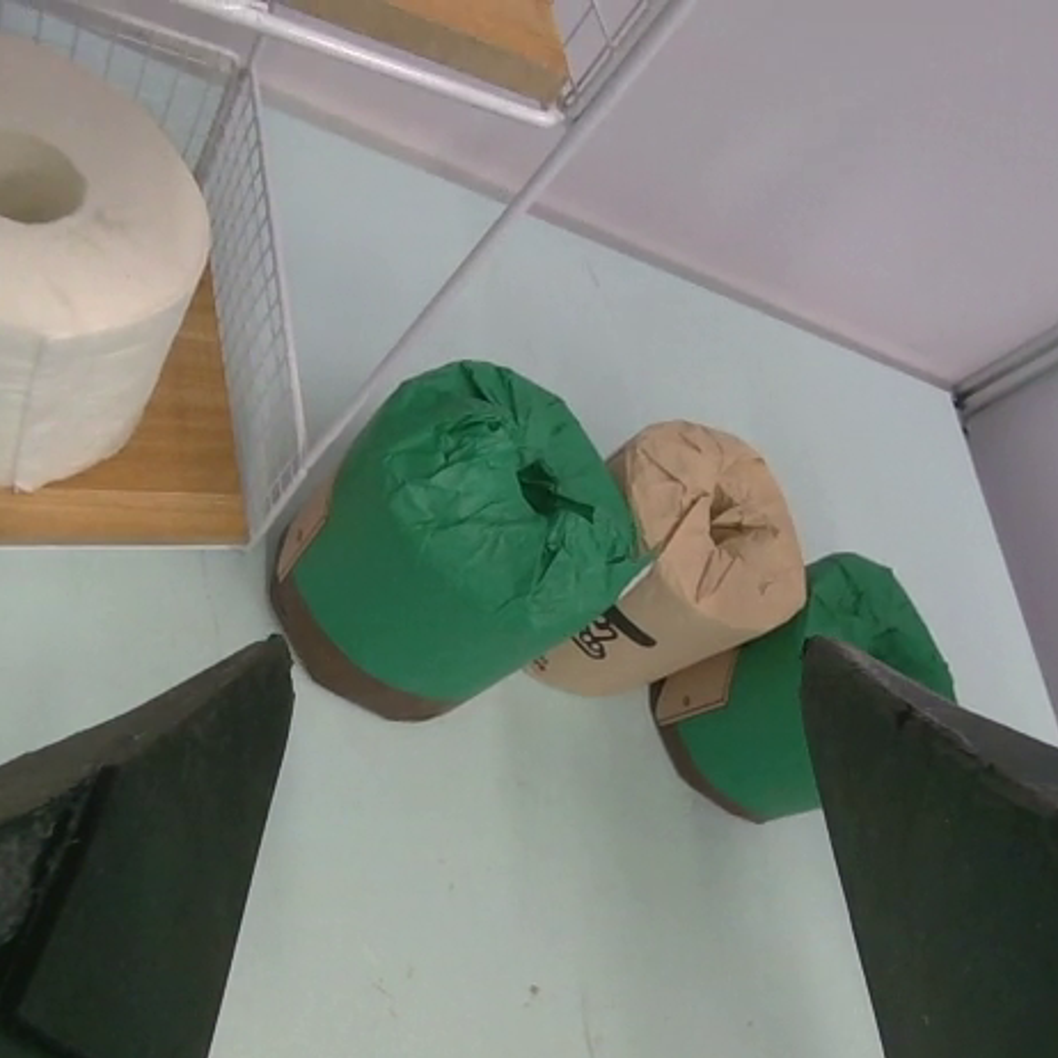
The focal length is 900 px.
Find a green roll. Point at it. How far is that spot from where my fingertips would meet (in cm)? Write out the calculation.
Where the fingertips would meet: pixel (541, 663), depth ≈ 14.9 cm
Green roll: pixel (470, 539), depth ≈ 30.0 cm
Ahead = object depth − fingertip depth = 30.0 − 14.9 = 15.1 cm
Right of the fingertips ≈ -2.6 cm
Down from the fingertips ≈ -2.4 cm
Total distance = √(ahead² + right² + down²) = √(15.1² + (-2.6)² + (-2.4)²) = 15.5 cm
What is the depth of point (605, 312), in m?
0.59
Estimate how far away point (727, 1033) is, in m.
0.42
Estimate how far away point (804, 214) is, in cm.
65.1
